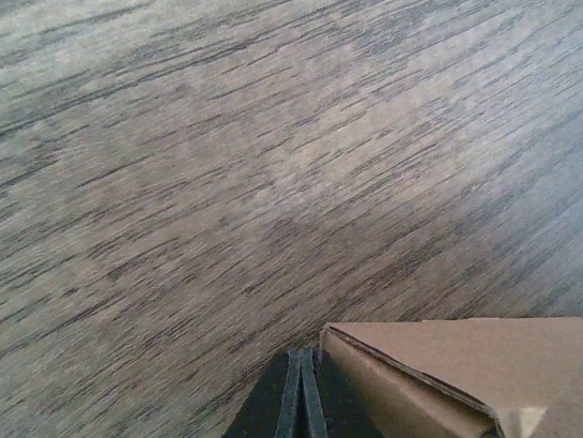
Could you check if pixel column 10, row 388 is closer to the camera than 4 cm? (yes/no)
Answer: No.
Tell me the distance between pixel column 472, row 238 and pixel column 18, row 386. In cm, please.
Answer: ~11.1 cm.
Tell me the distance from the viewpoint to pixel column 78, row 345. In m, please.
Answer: ~0.081 m.
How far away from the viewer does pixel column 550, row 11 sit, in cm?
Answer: ~12.1 cm.
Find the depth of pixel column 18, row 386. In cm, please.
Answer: ~7.7 cm.
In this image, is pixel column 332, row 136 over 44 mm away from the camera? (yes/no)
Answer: Yes.
